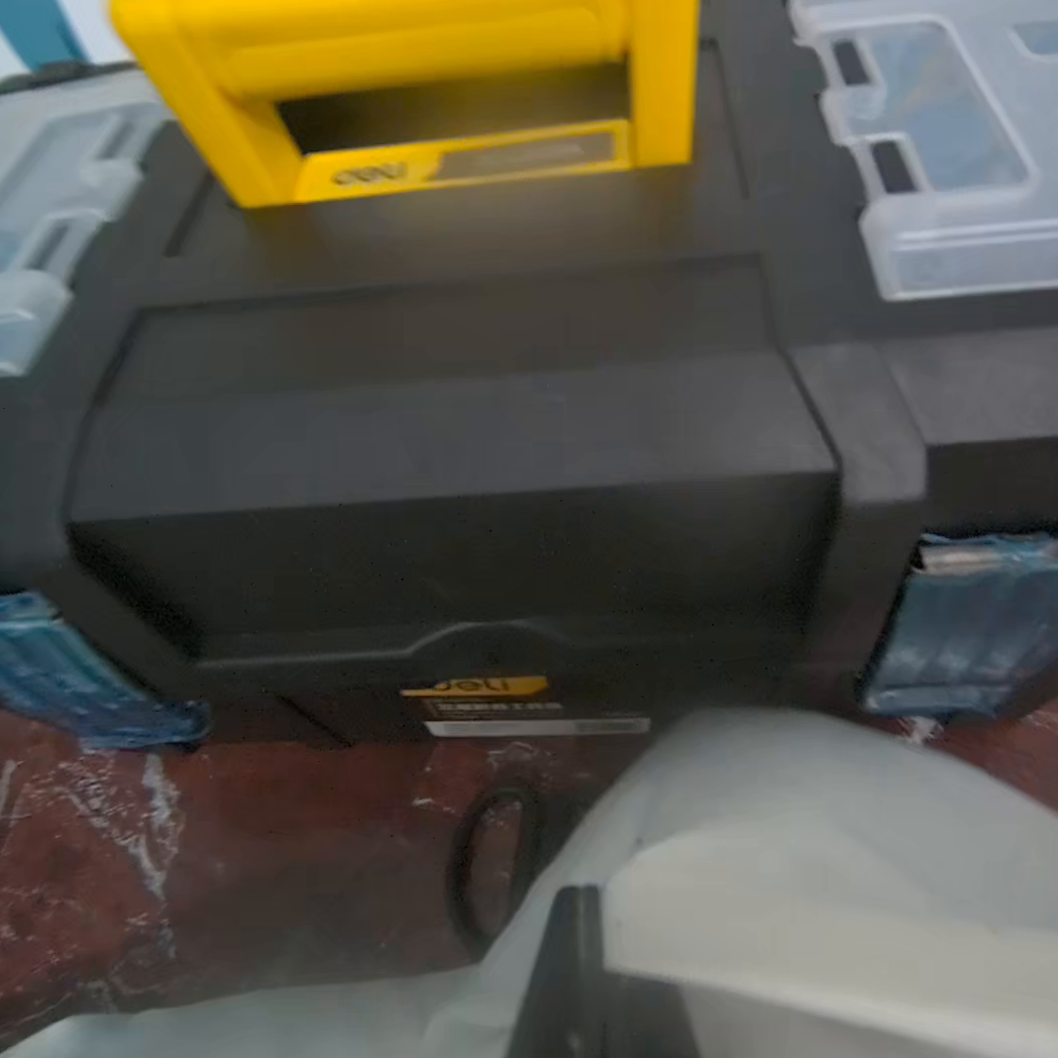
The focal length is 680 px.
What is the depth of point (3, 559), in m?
0.152
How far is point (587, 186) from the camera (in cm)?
17.2
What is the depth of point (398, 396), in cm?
14.5
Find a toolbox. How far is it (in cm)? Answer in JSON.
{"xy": [875, 410], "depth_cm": 13.4}
